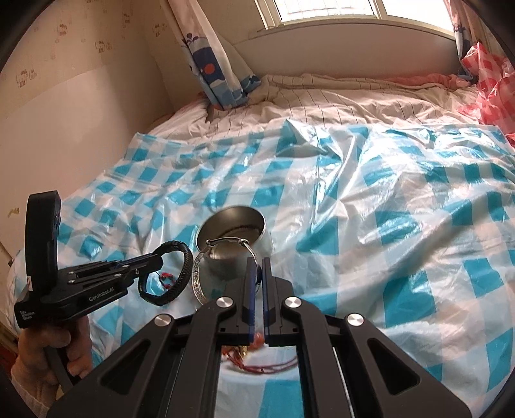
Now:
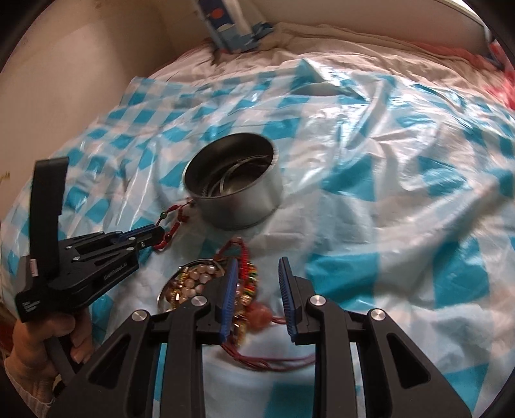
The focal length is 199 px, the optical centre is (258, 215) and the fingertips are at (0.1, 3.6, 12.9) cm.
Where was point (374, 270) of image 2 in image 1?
[334, 304]
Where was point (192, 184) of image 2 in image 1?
[202, 248]
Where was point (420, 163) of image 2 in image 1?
[377, 217]
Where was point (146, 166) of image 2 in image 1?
[158, 227]
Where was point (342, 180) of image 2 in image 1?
[312, 241]
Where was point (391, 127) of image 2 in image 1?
[358, 185]
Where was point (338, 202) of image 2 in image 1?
[309, 258]
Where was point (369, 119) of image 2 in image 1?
[340, 180]
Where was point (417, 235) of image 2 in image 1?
[367, 277]
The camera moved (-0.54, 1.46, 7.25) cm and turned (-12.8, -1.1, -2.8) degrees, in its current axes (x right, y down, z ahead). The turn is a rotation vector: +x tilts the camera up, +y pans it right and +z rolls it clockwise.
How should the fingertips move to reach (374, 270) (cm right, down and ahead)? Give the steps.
In image 1: (334, 304)
Lens distortion: too large to triangulate
Estimated depth ≈ 11.8 cm
Right of the camera ≈ 8.1 cm
Down from the camera ≈ 3.8 cm
From the fingertips = (right, down, depth) - fingertips = (8.1, 3.8, 11.8) - (0.1, 3.6, 12.9) = (8.0, 0.2, -1.1) cm
Between the fingers? no
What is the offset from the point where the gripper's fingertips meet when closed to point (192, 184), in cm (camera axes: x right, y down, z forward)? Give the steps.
In image 1: (202, 248)
Lens distortion: too large to triangulate
Estimated depth ≈ 19.7 cm
Right of the camera ≈ -6.9 cm
Down from the camera ≈ -3.3 cm
From the fingertips = (right, down, depth) - fingertips = (-6.9, -3.3, 19.7) - (0.1, 3.6, 12.9) = (-7.0, -6.9, 6.8) cm
Between the fingers? no
